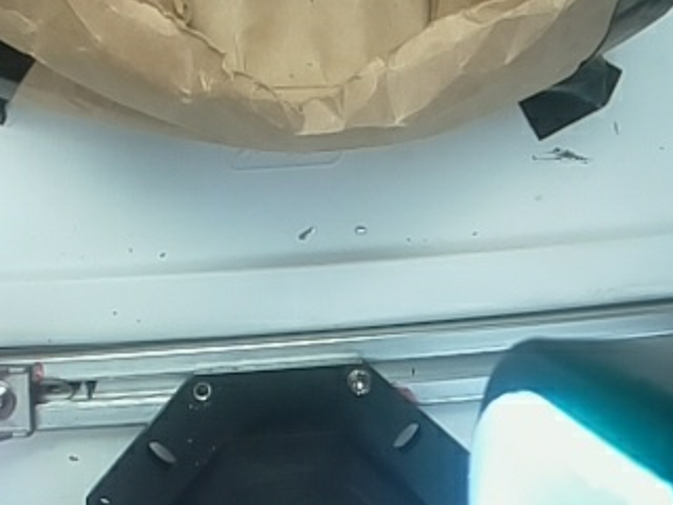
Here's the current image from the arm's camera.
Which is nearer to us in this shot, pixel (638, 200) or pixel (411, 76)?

pixel (411, 76)

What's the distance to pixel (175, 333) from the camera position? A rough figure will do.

It's roughly 28 centimetres from the lens.

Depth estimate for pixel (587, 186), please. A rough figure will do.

The depth is 31 centimetres.

